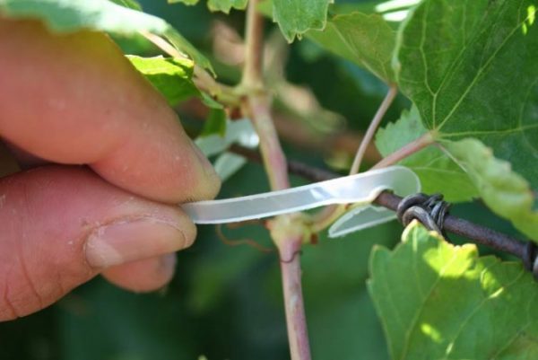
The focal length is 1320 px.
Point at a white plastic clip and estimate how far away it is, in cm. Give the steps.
Location: (316, 198)
Opposite edges: (188, 215), (420, 189)
Size in pixels = √((420 − 188)² + (215 − 189)²) = 233 px
True size ≈ 3.9 cm
Distance = focal length × true size ÷ size in pixels = 1320 × 3.9 ÷ 233 = 22.1 cm
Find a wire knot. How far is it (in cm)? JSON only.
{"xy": [424, 211], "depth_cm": 20.5}
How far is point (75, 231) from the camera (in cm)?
22.2
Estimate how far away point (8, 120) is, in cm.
19.4
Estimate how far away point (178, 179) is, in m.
0.22
